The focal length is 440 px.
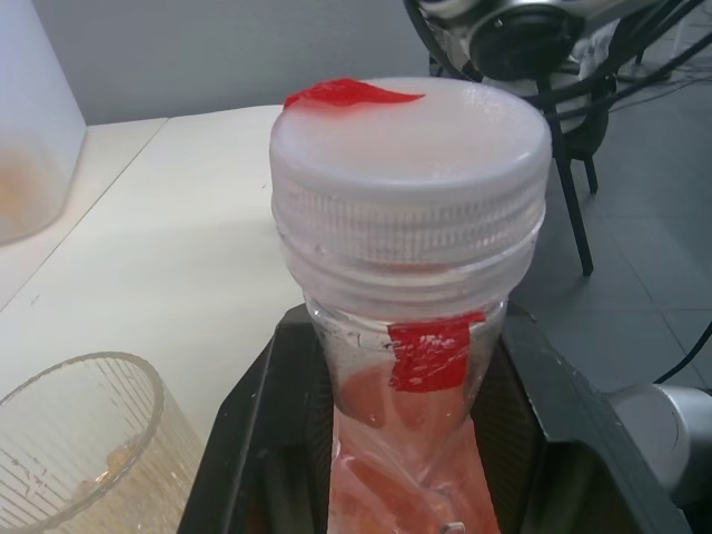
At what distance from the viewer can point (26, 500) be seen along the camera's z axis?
15.2cm

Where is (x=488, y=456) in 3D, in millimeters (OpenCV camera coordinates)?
(22, 32, 71)

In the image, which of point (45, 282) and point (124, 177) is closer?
point (45, 282)

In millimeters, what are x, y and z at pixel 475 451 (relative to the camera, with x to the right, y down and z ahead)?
(23, 35, 82)

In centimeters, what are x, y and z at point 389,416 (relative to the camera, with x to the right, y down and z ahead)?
(0.5, 2.5, 7.0)

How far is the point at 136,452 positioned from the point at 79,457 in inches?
2.09

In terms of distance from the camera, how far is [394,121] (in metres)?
0.062

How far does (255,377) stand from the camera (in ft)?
0.209

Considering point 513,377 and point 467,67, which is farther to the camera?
point 467,67

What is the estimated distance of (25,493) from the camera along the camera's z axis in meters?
0.153

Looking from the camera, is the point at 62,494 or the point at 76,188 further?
the point at 76,188

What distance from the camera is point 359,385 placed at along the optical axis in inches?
2.66

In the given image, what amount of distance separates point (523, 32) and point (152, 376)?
0.786ft

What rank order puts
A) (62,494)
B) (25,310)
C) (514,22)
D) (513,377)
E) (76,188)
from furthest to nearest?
(76,188) → (25,310) → (514,22) → (62,494) → (513,377)

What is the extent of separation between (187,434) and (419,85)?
162mm

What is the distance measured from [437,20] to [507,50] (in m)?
0.042

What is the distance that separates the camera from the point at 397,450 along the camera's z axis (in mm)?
77

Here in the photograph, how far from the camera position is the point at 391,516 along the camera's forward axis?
0.091 metres

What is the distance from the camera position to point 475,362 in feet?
0.212

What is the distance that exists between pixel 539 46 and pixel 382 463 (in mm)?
232

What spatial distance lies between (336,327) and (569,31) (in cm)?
23.9

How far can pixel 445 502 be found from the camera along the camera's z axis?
3.44 inches

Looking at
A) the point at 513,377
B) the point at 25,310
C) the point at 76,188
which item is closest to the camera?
the point at 513,377
